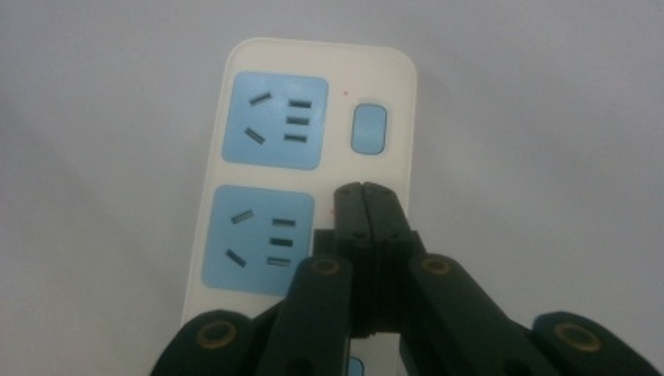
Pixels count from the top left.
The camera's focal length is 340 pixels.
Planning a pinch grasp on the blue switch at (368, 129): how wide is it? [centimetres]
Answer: 1.1 centimetres
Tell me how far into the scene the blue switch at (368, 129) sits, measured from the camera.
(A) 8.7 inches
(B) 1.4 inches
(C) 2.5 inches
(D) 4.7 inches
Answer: (D)
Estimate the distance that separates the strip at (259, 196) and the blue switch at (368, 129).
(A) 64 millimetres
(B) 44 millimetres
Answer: (B)
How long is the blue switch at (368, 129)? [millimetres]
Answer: 18 millimetres
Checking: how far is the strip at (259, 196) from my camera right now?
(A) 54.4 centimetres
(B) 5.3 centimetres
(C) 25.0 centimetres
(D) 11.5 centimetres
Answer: (D)
